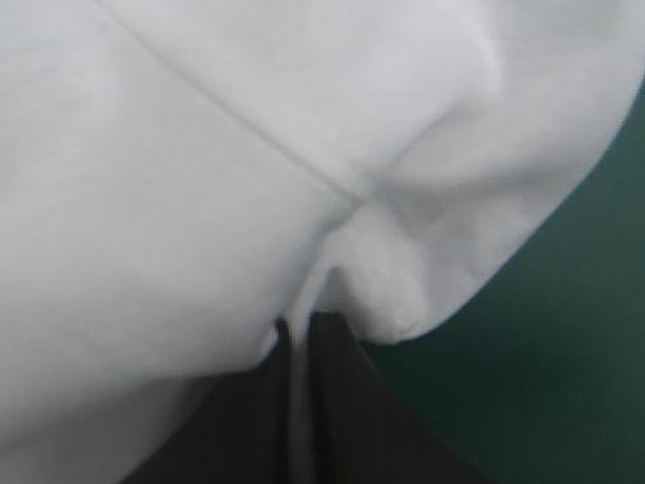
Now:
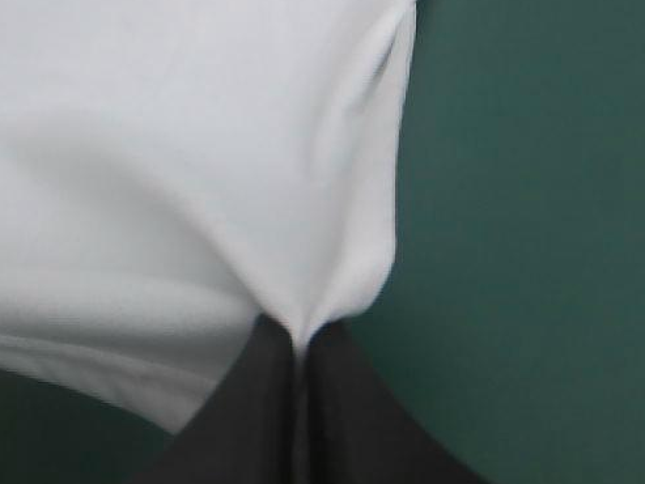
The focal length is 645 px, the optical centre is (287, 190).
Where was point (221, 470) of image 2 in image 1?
on the gripper
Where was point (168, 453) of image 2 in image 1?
on the gripper
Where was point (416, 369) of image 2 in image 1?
out of view
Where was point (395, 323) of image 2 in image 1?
out of view
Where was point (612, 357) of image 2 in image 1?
out of view
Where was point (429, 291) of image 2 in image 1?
out of view
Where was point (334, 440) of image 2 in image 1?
on the gripper
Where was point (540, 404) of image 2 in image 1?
out of view
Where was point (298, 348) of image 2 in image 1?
on the gripper
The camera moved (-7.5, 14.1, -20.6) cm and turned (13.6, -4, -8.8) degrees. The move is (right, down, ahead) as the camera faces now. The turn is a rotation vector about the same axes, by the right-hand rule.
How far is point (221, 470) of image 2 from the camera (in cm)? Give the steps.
In image 1: it moves with the camera, so can't triangulate
Estimated depth ~ 7.1 cm
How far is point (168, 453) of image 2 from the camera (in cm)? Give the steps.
In image 1: it moves with the camera, so can't triangulate
Estimated depth ~ 7.5 cm
